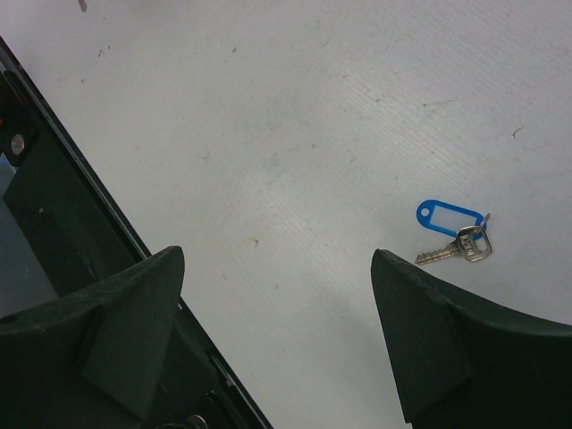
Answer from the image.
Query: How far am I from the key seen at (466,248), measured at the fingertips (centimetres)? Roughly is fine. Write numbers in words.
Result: Seventeen centimetres.
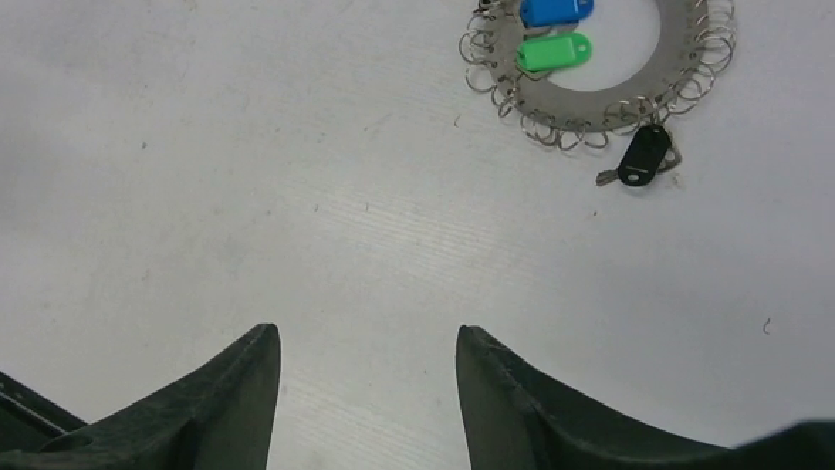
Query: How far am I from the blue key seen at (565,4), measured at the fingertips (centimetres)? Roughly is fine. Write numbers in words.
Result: Thirty-two centimetres.
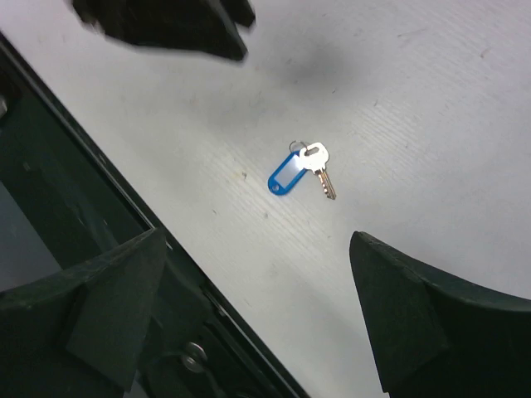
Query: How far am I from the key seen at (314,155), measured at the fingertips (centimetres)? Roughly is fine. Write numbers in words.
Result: Seventeen centimetres.
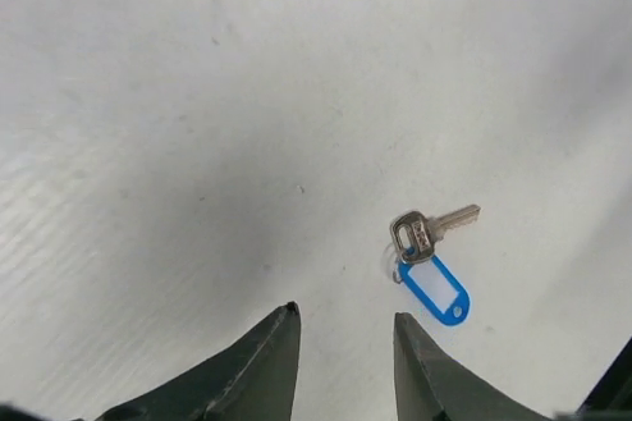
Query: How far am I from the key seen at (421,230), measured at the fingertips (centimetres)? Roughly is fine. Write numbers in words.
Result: Eleven centimetres.
